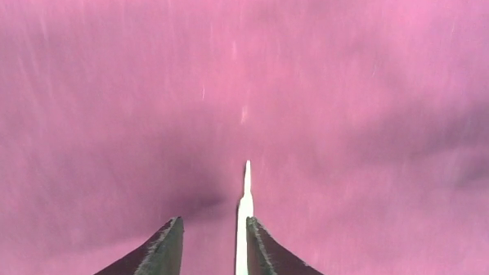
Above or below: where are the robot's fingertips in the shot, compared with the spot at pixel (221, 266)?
above
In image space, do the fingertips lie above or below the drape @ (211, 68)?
below
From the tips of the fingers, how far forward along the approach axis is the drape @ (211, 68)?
around 5.0 centimeters
